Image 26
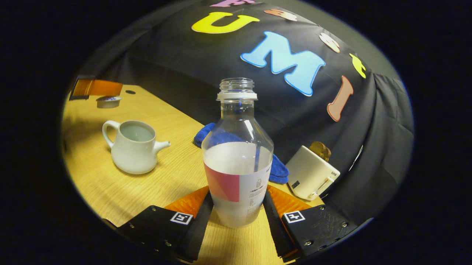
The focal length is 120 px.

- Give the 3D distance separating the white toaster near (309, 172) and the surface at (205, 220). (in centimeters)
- 35.4 centimeters or so.
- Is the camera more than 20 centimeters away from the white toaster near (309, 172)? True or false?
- true
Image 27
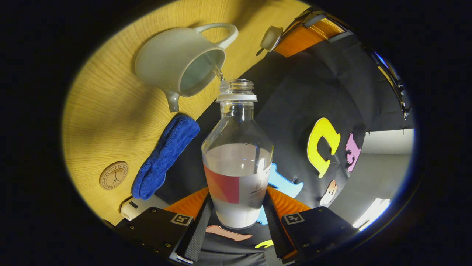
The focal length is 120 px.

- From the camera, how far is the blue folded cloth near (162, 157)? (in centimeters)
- Its depth is about 28.0 centimeters.
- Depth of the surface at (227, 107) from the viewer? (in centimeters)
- Approximately 8.6 centimeters.
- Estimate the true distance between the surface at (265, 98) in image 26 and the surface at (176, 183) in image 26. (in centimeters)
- Approximately 45.9 centimeters.
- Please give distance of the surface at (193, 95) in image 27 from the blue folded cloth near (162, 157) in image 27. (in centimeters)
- About 21.0 centimeters, straight-line.
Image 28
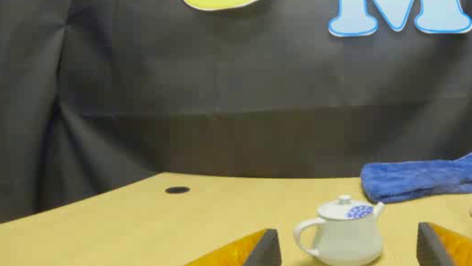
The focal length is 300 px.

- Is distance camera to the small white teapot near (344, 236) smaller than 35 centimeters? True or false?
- true
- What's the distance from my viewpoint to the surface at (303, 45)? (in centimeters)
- It's about 67.2 centimeters away.
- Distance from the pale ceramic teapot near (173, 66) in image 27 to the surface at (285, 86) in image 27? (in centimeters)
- I'd say 56.1 centimeters.
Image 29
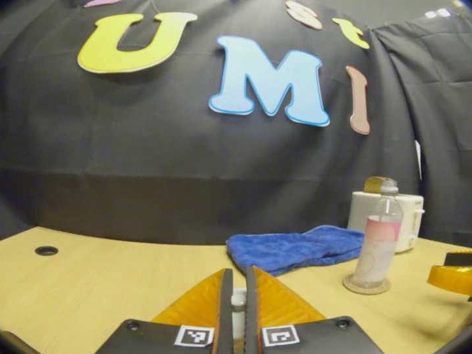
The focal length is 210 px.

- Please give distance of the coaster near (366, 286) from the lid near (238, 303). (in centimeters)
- Around 31.4 centimeters.
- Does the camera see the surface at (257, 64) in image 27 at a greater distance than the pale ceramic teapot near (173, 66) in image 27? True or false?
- true
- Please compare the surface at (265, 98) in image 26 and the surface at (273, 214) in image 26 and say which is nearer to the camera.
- The surface at (273, 214) in image 26 is nearer.
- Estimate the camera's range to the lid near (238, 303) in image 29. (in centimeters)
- About 9.1 centimeters.
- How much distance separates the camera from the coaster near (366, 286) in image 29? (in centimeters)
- 26.1 centimeters.
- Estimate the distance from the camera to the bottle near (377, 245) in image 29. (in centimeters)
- I'd estimate 25.4 centimeters.
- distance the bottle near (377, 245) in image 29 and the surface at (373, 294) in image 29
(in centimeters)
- Somewhere around 10.7 centimeters.
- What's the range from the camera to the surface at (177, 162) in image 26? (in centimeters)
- It's 22.7 centimeters away.
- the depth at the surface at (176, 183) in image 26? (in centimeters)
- Estimated at 17.3 centimeters.
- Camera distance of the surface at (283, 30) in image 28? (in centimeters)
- I'd say 68.6 centimeters.
